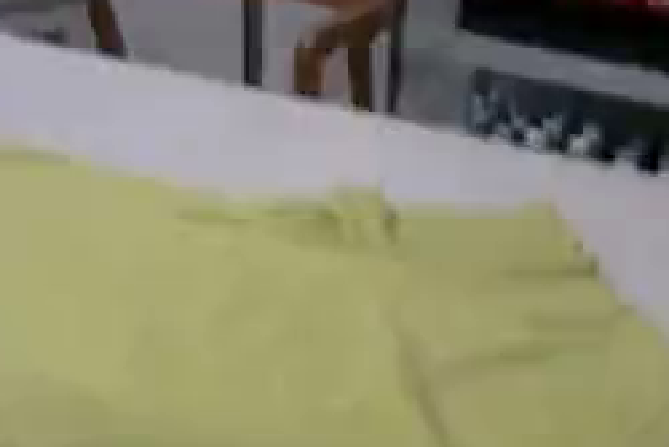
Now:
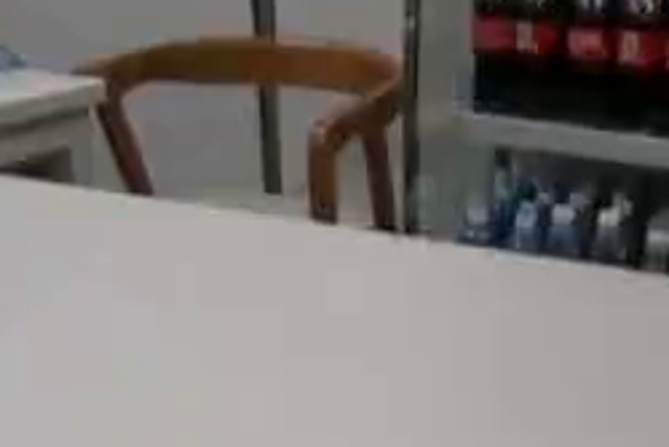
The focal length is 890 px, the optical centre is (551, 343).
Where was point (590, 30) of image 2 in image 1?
out of view
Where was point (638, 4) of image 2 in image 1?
out of view
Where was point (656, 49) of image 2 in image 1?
out of view
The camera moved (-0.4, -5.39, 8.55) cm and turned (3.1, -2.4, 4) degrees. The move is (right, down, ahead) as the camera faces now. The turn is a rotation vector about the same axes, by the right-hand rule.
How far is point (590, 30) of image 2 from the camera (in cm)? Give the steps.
Same point in image 1: out of view, so can't triangulate
Depth ≈ 126.6 cm
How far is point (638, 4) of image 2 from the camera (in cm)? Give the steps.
Same point in image 1: out of view, so can't triangulate
Depth ≈ 124.3 cm
